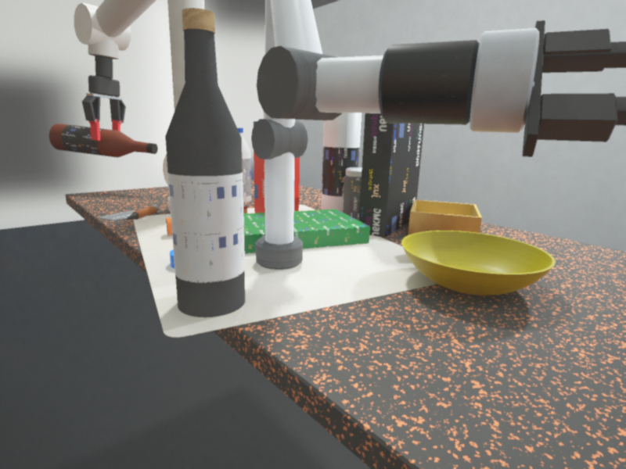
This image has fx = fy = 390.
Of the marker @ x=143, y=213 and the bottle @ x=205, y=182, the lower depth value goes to the bottle.
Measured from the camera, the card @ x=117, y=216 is 851 mm away.
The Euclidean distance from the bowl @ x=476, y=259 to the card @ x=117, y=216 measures 726 mm.
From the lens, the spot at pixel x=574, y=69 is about 265 mm away.
